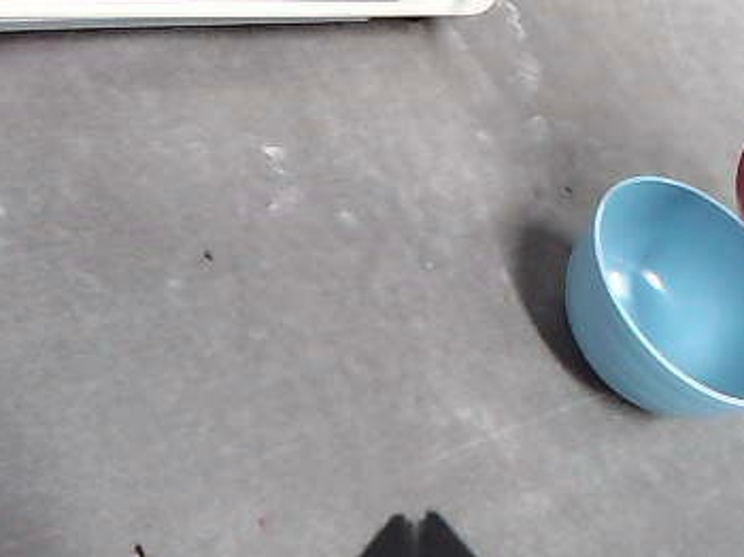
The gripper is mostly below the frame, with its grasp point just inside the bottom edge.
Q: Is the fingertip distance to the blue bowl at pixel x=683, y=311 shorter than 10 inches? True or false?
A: false
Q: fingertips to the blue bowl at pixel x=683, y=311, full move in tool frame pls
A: right by 5.3 inches, then down by 4.1 inches, then forward by 14.1 inches
